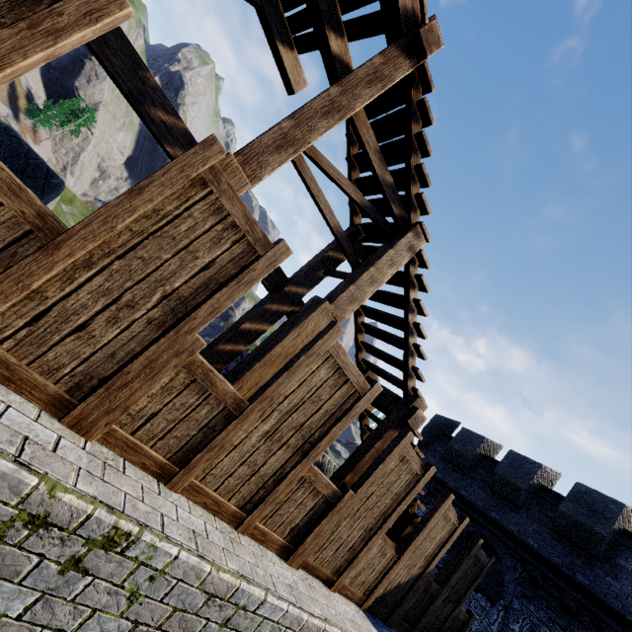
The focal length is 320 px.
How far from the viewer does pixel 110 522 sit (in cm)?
206

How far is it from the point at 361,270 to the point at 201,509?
3.31 metres

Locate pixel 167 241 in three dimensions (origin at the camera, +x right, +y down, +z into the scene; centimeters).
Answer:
(-113, -57, 241)

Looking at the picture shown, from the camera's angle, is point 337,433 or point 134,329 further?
point 337,433

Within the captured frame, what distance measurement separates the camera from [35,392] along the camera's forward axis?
2.22m

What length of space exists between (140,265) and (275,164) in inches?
71.5

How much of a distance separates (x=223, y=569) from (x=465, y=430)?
50.5 feet

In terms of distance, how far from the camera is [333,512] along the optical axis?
3.94 metres

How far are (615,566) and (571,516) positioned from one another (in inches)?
54.2

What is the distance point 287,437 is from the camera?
3.42 metres

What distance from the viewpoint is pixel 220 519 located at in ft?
10.6

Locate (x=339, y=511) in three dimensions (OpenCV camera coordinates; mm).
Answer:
(293, 2460, 3986)

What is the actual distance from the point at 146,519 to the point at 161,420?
731mm

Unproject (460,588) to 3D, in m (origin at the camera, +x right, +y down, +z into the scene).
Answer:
(2.94, 5.52, 6.41)

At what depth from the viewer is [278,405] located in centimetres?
328

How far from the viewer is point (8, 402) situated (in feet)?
6.73

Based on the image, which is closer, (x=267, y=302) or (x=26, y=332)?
(x=26, y=332)

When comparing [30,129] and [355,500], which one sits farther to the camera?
[30,129]

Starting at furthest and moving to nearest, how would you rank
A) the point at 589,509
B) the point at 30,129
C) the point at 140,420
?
the point at 30,129 > the point at 589,509 > the point at 140,420

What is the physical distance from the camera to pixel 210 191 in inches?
97.8

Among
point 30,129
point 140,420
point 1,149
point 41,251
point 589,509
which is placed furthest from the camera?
point 30,129

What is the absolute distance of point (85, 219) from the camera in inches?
82.9

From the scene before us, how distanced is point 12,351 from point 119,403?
0.76m
